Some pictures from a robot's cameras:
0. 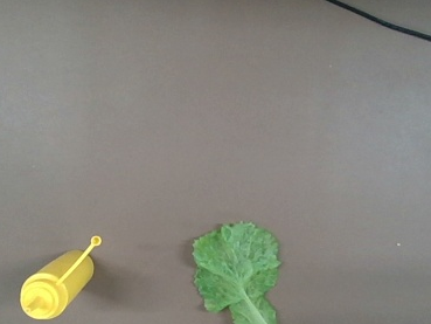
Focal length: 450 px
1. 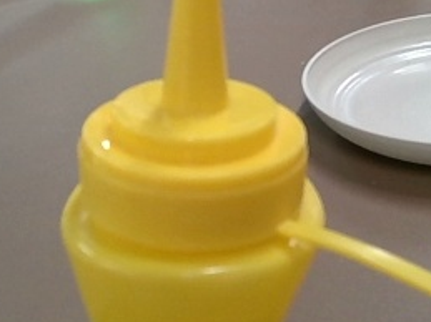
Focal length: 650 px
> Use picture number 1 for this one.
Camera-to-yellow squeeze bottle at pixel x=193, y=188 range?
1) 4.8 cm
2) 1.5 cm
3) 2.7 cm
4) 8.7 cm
4)
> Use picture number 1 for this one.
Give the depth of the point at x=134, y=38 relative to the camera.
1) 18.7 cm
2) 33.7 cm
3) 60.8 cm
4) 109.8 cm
3)
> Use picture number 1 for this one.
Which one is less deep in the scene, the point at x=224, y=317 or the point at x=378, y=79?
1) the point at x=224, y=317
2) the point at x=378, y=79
1)
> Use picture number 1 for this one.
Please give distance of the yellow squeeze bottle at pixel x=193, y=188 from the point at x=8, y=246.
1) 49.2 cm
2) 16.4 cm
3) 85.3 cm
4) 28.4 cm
4)
